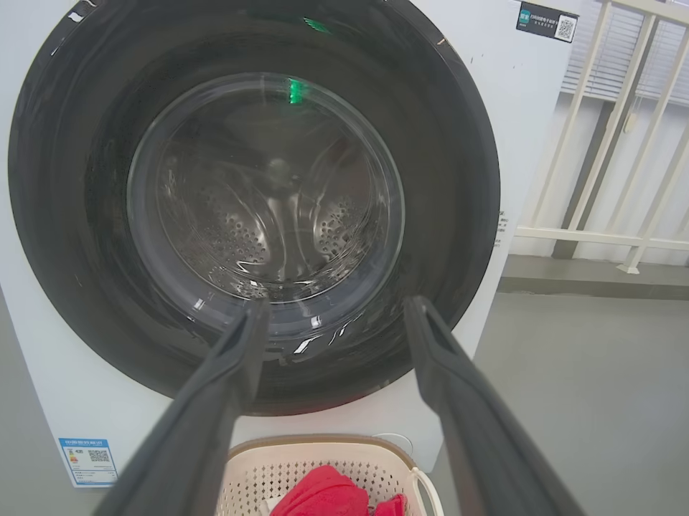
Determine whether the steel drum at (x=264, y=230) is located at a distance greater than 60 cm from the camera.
No

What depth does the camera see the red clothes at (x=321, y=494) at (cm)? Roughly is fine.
48

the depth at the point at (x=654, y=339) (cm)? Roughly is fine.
125

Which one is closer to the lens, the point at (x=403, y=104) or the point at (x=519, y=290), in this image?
point at (x=403, y=104)

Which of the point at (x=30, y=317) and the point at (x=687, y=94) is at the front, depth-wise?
point at (x=30, y=317)

